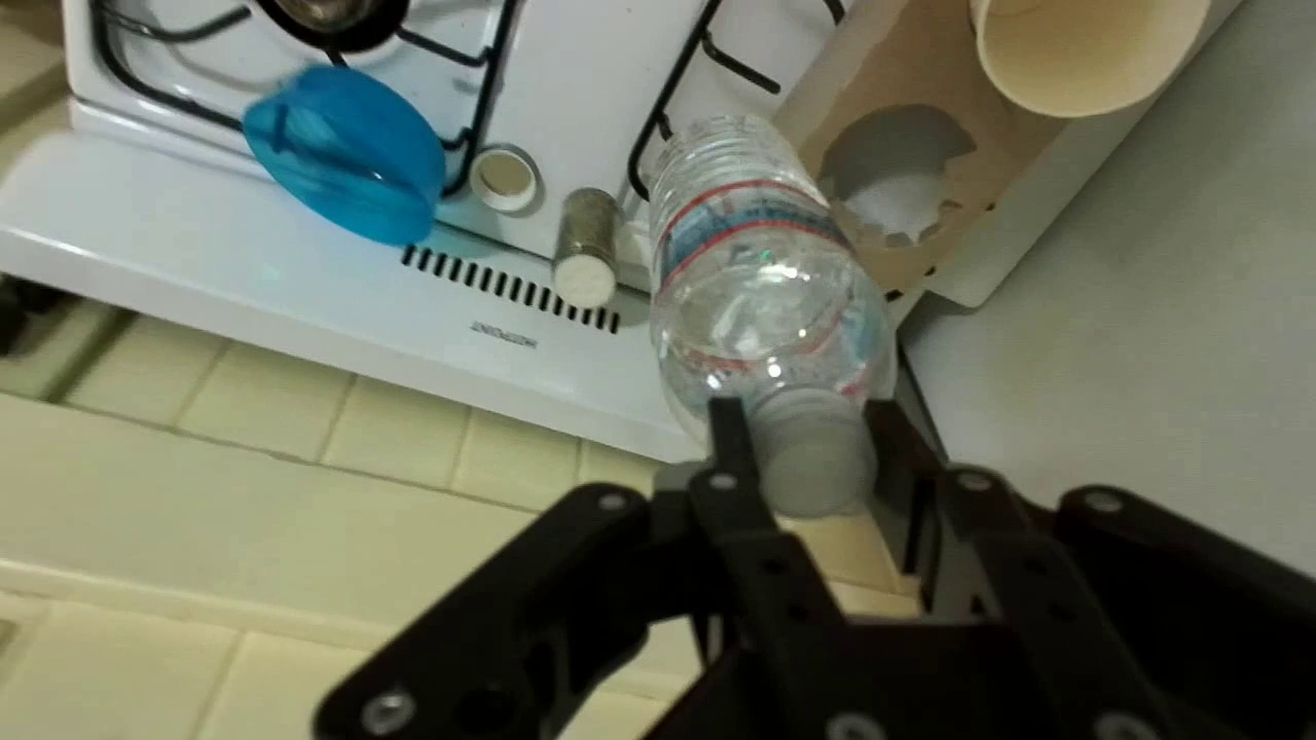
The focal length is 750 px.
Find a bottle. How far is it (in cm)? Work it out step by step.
Position in the image: (769, 322)
Edges: (654, 341), (881, 292)
Size in the image = √((881 - 654)² + (341 - 292)²) = 232 px
Physical size ≈ 5.9 cm
Depth = focal length · physical size / size in the image = 750 · 5.9 / 232 = 19.1 cm
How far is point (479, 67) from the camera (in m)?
0.457
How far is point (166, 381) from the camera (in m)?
0.469
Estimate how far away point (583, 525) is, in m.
0.113
